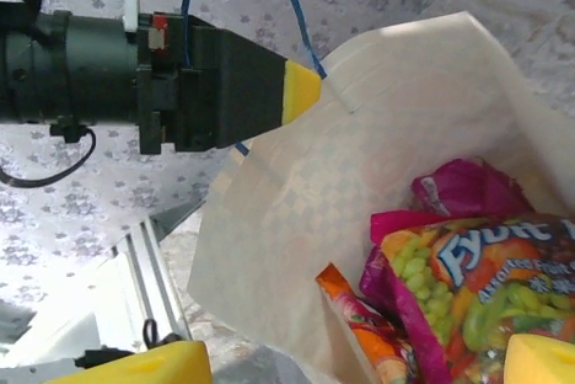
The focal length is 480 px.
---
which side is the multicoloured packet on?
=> Right.
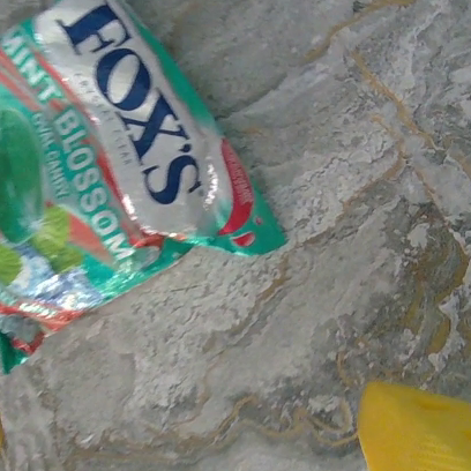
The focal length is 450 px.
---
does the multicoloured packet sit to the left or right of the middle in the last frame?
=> Left.
